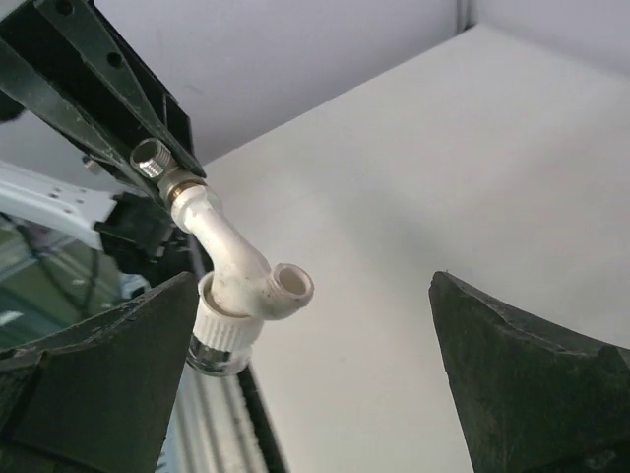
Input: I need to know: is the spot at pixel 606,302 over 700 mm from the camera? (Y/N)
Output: N
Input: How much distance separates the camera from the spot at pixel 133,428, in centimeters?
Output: 9.6 cm
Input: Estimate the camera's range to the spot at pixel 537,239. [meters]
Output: 0.466 m
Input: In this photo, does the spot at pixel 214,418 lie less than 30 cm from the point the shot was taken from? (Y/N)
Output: N
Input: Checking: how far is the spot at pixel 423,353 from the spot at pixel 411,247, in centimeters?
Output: 14.4 cm
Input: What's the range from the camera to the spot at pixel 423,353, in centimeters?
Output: 42.0 cm
